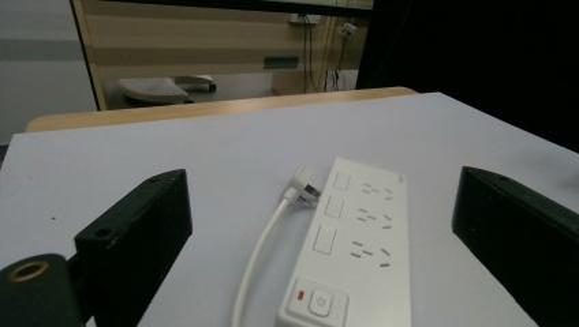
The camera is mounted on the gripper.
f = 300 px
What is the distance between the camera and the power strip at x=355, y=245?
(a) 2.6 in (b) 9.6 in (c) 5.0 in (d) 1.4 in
b
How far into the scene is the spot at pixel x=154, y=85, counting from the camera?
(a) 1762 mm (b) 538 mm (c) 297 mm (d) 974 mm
a
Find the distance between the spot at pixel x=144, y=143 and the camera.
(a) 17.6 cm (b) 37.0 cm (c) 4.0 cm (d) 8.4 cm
b
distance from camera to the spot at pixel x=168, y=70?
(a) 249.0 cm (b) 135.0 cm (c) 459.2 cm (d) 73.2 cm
b
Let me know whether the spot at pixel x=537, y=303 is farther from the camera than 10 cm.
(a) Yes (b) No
b
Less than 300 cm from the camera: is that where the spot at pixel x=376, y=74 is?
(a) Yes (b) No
a
